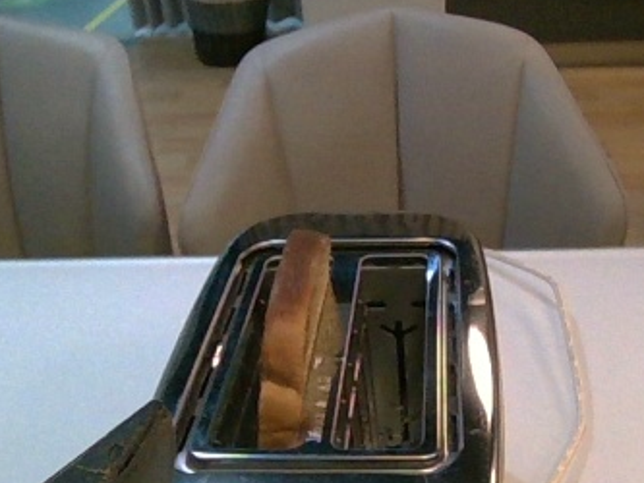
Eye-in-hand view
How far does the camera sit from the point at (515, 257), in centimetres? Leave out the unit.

76.3

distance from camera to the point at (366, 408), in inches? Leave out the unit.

15.2

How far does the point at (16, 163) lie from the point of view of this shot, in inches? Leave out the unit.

40.6

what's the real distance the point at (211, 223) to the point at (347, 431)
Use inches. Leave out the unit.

21.6

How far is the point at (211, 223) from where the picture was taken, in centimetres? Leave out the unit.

85.6

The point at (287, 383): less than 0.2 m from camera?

No.

